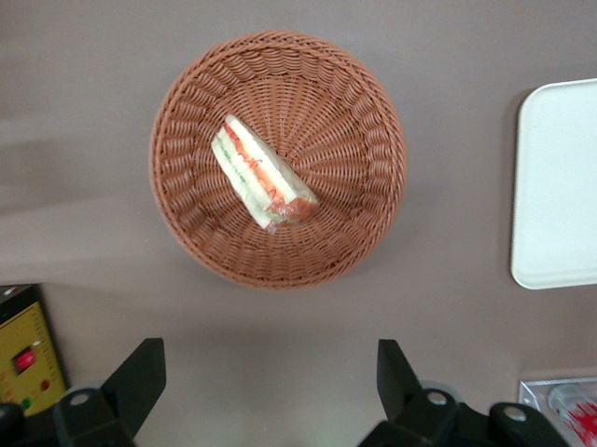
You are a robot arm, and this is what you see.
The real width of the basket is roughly 29 centimetres.
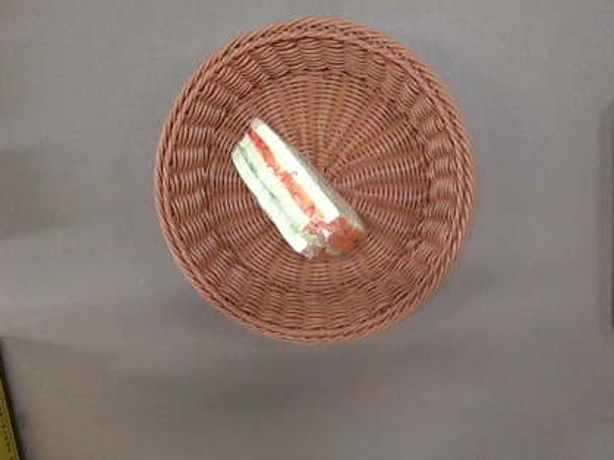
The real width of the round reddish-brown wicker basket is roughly 29 centimetres.
